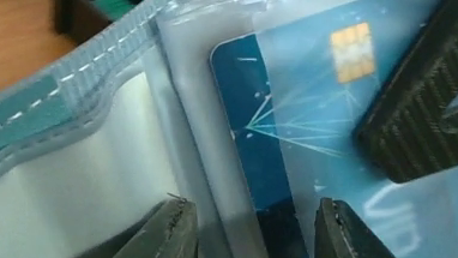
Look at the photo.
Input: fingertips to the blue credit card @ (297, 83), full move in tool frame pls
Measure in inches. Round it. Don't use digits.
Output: zero inches to the right, one inch up and zero inches forward
